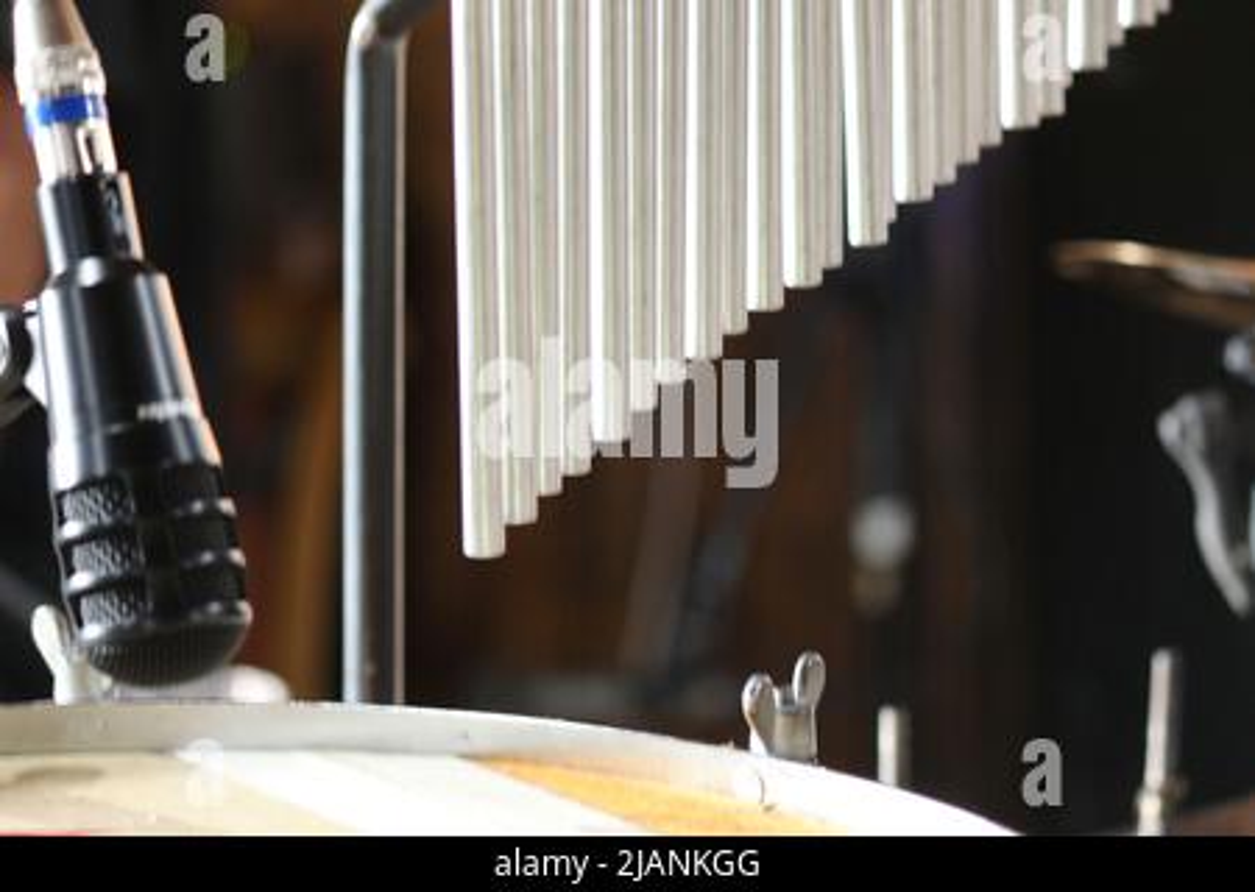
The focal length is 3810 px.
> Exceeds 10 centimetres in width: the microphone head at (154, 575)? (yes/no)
No
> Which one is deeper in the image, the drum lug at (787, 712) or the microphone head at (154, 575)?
drum lug
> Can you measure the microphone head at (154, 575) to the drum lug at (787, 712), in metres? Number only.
0.203
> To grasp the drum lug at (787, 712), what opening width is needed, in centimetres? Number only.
1.9
